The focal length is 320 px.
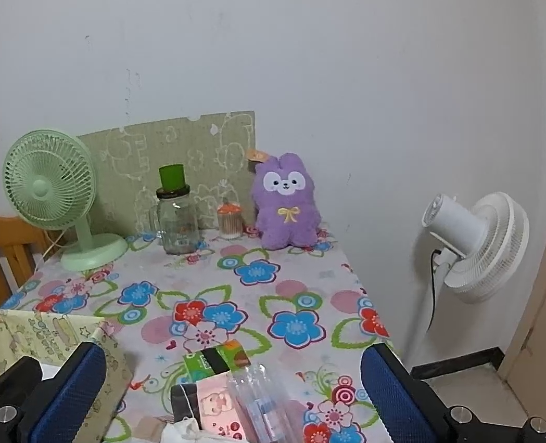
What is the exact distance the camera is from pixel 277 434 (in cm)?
22.4

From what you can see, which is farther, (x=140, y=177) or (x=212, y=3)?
(x=140, y=177)

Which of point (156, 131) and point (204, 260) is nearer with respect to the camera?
point (204, 260)

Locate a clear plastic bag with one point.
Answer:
[266,415]

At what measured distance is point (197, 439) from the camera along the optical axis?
0.215 metres

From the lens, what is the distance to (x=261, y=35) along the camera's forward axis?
2.140 feet

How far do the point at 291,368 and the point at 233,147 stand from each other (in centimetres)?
53.4

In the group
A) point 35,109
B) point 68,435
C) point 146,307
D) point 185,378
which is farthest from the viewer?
point 35,109

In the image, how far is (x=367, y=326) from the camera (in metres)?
0.426

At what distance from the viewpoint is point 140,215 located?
0.775m

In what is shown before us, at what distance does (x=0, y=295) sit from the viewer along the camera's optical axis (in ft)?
2.535

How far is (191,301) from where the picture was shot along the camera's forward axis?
49.9 centimetres

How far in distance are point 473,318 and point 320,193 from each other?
0.811 m

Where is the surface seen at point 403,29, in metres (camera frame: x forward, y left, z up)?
(0.662, -0.343, 0.491)

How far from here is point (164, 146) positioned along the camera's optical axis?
0.725m

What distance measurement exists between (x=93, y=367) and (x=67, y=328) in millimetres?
283

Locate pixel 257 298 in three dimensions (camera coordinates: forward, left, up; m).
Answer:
(0.501, 0.024, -0.123)

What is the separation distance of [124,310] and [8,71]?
2.460 feet
